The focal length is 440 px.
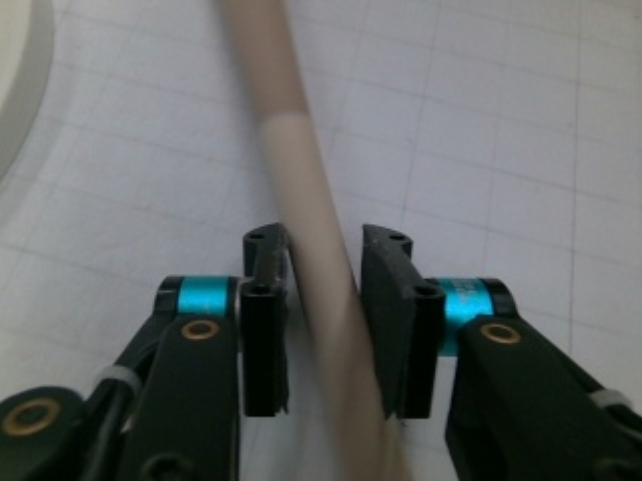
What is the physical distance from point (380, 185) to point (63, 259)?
0.089 meters

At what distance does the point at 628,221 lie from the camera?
5.23 inches

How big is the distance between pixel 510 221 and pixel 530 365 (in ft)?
0.235

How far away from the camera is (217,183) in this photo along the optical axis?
0.396 ft

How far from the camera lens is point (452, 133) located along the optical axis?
0.136 m

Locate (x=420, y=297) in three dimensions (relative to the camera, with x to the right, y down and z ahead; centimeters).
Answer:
(1.6, 0.9, 7.2)

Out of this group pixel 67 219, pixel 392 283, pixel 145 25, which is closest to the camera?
pixel 392 283

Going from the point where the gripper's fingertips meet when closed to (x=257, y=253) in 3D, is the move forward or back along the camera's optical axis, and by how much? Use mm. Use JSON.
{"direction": "back", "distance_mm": 30}

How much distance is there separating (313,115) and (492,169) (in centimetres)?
5.5

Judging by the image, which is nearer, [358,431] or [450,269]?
[358,431]

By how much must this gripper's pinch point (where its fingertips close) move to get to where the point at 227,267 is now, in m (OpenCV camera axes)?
(-0.024, 0.000, -0.001)

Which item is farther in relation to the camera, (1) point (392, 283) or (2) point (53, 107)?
(2) point (53, 107)

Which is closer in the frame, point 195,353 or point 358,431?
point 195,353

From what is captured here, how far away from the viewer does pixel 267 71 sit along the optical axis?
119mm

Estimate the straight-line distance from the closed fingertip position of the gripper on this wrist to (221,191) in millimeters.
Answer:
35

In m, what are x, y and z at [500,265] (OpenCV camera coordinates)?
(0.048, 0.007, 0.123)

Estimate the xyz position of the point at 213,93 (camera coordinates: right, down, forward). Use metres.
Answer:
(-0.033, -0.045, 0.130)

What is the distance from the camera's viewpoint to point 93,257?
109 millimetres

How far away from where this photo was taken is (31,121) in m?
0.119

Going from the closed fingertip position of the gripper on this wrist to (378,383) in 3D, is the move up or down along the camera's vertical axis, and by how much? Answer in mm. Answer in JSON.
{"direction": "down", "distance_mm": 22}

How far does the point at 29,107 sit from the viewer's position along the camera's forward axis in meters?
0.117

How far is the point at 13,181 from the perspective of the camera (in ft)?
0.371

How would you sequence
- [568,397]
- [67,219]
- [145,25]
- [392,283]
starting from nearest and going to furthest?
[568,397] → [392,283] → [67,219] → [145,25]

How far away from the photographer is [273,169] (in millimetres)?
109

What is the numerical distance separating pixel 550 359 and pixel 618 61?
134 millimetres

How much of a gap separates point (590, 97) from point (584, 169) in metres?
0.027

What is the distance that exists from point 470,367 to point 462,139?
85 mm
